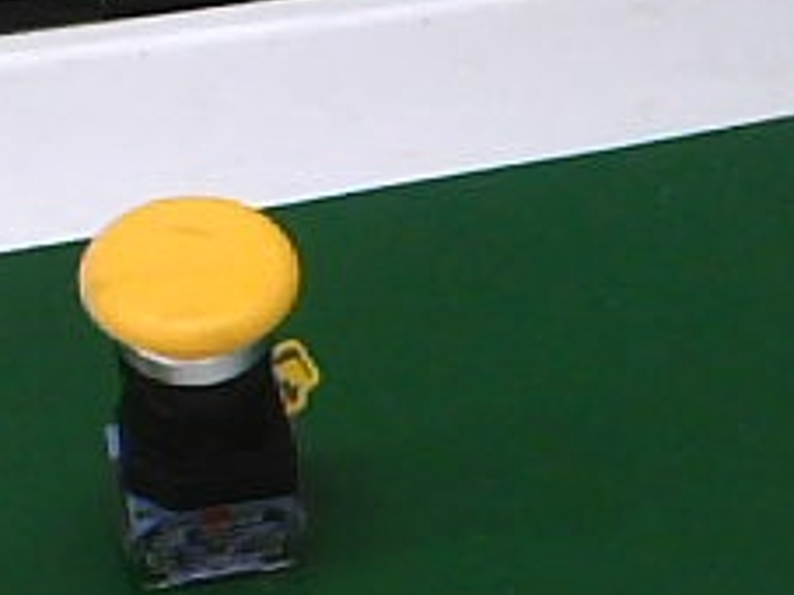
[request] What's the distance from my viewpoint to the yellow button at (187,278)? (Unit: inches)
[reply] 11.6 in
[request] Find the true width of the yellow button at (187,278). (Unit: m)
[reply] 0.038 m
